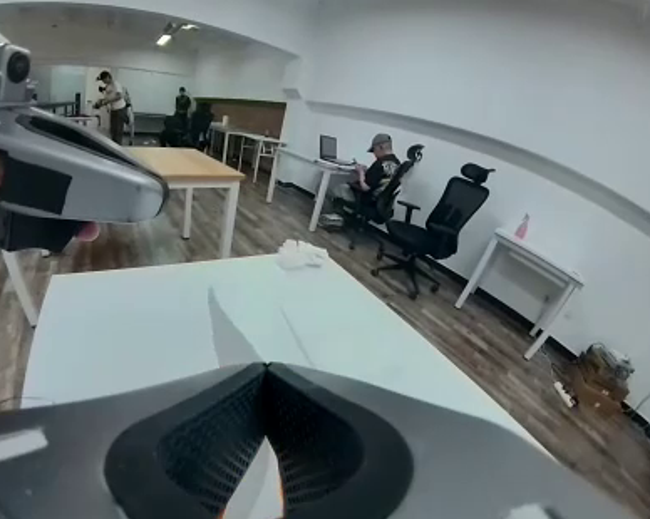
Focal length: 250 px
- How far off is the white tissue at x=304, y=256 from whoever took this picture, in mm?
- 541 millimetres
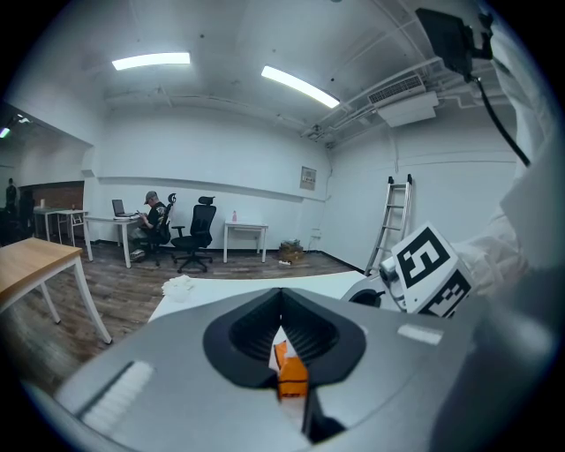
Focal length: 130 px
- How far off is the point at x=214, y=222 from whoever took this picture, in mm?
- 2336 millimetres
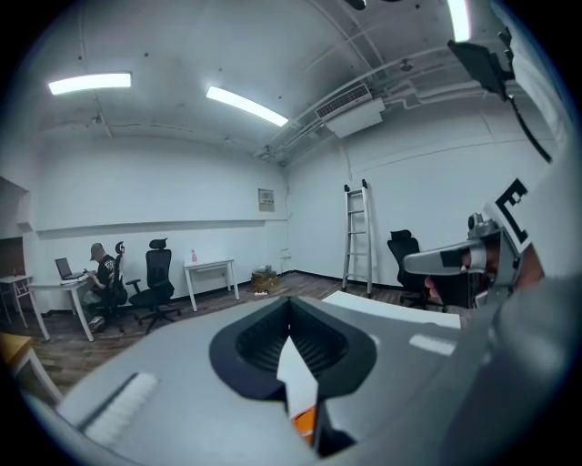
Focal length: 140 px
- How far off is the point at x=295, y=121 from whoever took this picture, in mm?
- 1746 millimetres
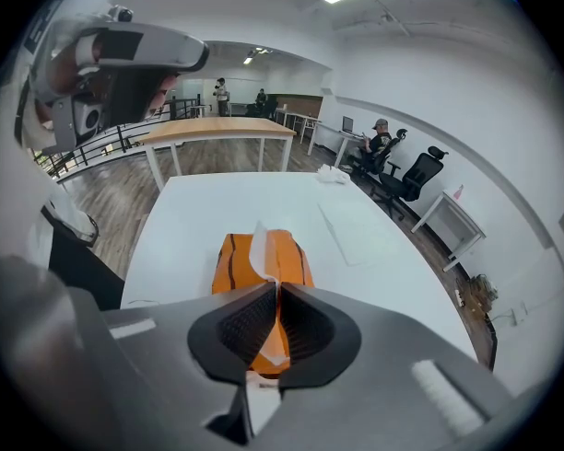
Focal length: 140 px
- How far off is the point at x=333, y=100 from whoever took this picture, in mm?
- 2359 millimetres
